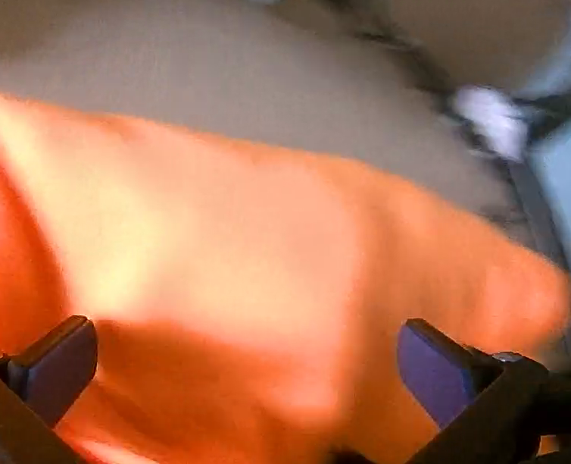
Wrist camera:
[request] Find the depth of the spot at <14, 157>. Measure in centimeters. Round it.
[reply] 14 centimeters
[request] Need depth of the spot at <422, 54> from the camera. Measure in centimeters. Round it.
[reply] 52 centimeters
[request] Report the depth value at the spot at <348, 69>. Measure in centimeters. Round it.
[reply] 43 centimeters
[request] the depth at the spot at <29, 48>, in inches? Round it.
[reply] 9 inches
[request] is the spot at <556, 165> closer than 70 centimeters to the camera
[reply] Yes
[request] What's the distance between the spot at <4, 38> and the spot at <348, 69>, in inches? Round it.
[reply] 11 inches
